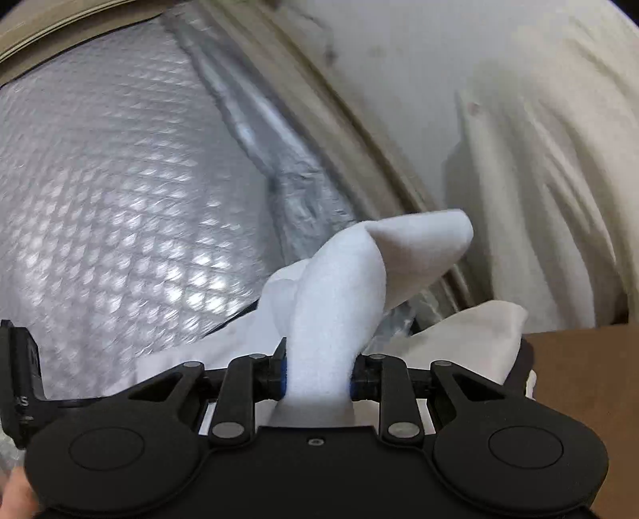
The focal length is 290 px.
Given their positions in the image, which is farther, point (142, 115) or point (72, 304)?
point (142, 115)

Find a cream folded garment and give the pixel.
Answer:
(479, 339)

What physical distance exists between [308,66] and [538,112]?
3.371 ft

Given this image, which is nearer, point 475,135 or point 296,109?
point 475,135

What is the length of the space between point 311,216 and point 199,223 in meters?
0.363

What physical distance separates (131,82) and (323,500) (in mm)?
1280

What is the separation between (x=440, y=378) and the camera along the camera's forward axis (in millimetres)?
85

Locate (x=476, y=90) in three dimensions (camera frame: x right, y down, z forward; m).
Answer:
(0.367, -0.447, 0.509)

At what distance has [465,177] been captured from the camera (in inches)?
37.01

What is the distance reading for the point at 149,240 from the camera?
0.692 metres

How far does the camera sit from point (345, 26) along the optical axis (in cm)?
95.6

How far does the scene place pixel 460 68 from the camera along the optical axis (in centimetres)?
73.6

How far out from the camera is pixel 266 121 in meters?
0.936

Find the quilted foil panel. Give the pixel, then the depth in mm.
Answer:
[120,200], 688 mm

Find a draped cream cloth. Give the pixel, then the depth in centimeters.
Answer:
[559, 180], 39.0 centimeters

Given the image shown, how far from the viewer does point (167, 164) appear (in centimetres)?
75.7

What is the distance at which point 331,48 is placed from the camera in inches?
42.12

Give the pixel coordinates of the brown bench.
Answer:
(587,399)

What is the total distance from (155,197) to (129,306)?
0.301 m

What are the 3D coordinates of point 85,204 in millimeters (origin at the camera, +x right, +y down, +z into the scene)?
(-652, -229, 647)

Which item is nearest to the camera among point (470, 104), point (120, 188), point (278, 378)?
point (278, 378)
